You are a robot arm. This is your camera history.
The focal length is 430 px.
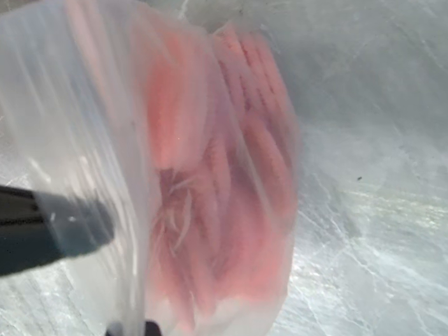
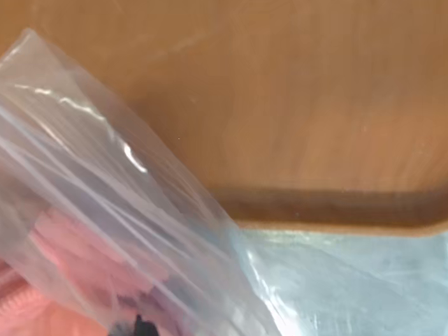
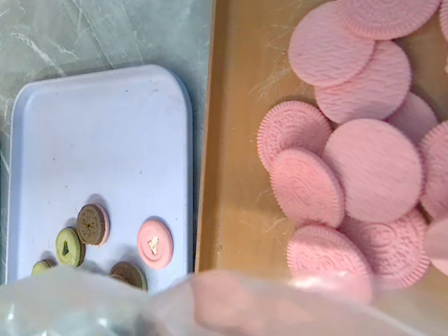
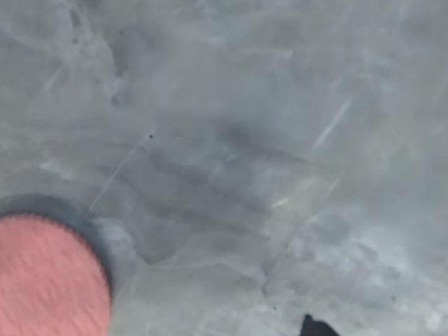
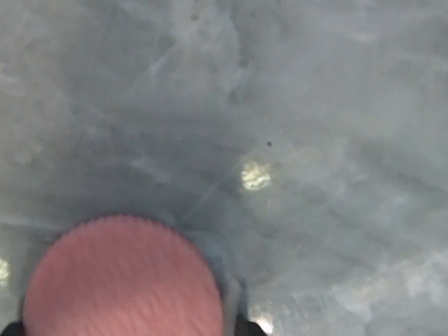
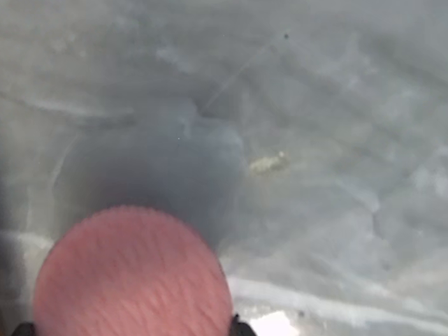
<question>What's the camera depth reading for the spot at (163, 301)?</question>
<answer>93 millimetres.</answer>
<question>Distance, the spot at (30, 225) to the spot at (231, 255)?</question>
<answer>52 millimetres.</answer>
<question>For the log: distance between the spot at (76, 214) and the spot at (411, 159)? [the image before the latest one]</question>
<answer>73 millimetres.</answer>
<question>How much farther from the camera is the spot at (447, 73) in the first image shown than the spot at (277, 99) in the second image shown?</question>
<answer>30 millimetres.</answer>
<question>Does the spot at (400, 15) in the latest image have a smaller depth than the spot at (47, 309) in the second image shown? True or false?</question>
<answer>True.</answer>
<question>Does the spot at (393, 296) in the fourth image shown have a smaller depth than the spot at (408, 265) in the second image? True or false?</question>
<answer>True.</answer>
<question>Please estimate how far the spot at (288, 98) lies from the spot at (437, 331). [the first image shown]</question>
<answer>114 millimetres.</answer>
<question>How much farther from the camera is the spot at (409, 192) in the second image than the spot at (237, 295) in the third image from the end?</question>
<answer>61 millimetres.</answer>
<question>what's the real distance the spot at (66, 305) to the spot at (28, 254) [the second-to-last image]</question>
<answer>13 millimetres.</answer>
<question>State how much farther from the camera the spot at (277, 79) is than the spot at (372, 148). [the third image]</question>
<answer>39 millimetres.</answer>
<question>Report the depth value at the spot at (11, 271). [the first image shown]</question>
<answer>85 millimetres.</answer>
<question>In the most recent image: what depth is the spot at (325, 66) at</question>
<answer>104 millimetres.</answer>
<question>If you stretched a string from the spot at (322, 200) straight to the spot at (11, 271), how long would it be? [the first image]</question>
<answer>158 millimetres.</answer>
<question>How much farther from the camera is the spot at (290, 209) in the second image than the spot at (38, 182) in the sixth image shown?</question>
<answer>78 millimetres.</answer>
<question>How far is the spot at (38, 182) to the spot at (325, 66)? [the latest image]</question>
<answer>73 millimetres.</answer>
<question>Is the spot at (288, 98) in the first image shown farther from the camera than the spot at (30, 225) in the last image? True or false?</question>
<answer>True.</answer>
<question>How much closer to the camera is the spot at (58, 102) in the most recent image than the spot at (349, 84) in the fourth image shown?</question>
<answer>20 millimetres.</answer>
